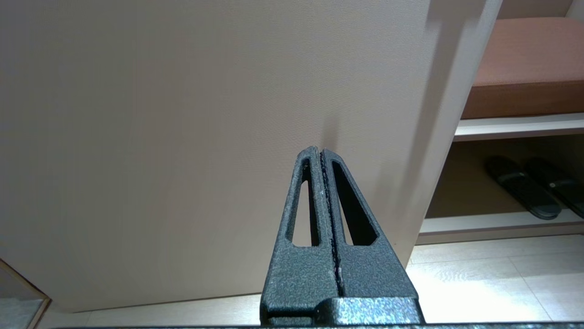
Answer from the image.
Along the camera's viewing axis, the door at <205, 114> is 461 mm out.
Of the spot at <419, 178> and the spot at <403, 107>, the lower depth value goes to the spot at <403, 107>.
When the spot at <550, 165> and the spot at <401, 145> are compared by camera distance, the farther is the spot at <550, 165>.
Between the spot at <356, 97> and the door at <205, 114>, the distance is 236 mm.
